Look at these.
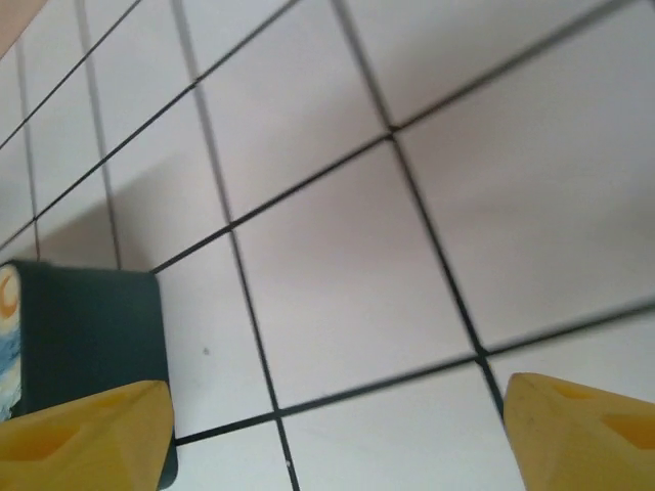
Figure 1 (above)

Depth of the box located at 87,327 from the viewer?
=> Roughly 199 mm.
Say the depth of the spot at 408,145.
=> Around 174 mm.
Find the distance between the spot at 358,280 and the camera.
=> 179 mm or so.
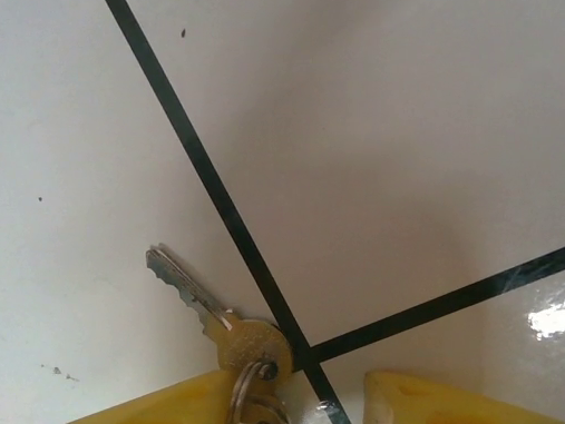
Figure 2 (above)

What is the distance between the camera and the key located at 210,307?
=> About 93 mm.
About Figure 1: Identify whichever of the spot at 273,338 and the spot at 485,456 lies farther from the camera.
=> the spot at 273,338
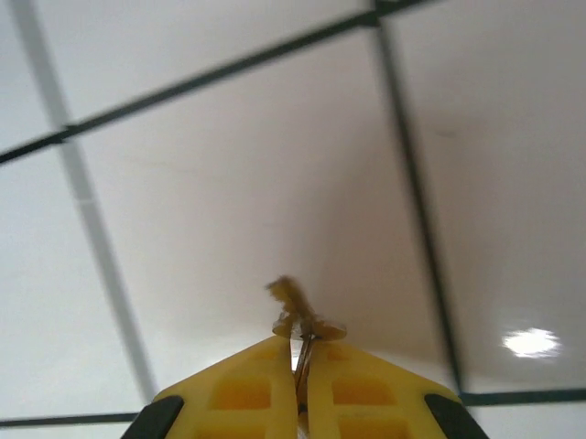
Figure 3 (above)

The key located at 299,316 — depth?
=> The depth is 103 mm.
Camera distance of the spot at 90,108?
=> It's roughly 110 mm from the lens.
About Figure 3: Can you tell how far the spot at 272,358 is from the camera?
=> The depth is 79 mm.
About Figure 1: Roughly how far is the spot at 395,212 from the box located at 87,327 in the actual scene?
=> They're about 160 mm apart.
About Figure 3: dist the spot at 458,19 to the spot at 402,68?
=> approx 15 mm
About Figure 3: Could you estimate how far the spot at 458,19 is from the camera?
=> Roughly 80 mm.
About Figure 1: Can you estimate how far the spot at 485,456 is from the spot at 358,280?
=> It comes to 82 mm.
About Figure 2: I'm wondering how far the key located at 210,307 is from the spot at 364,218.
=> It comes to 38 mm.
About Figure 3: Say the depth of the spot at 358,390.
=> Estimated at 72 mm.
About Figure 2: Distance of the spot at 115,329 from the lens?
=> Its depth is about 100 mm.
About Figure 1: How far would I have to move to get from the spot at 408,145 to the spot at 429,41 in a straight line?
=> 47 mm or so.
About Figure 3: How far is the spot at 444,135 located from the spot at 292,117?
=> About 37 mm apart.
